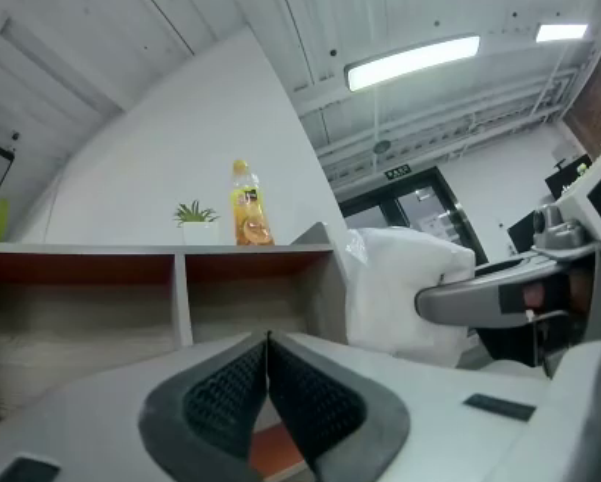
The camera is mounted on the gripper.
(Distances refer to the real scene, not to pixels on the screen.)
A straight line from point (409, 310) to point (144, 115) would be 61.4 in long.
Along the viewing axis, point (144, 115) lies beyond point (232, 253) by 29.4 in.
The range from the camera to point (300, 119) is 78.1 in.
